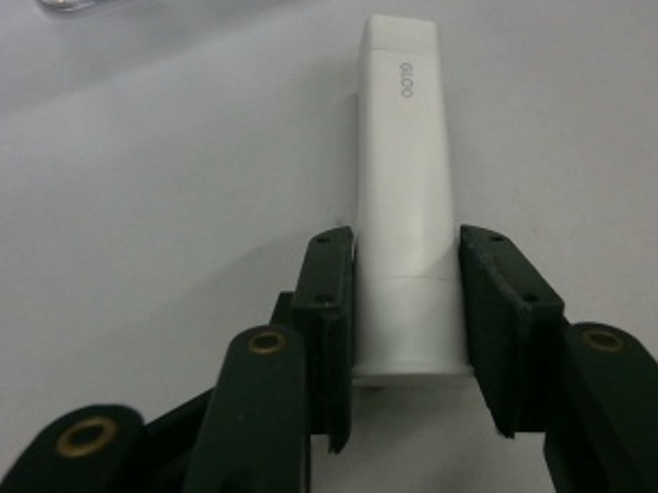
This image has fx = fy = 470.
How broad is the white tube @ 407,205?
1.8 cm.
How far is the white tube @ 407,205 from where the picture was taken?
8.8 cm.
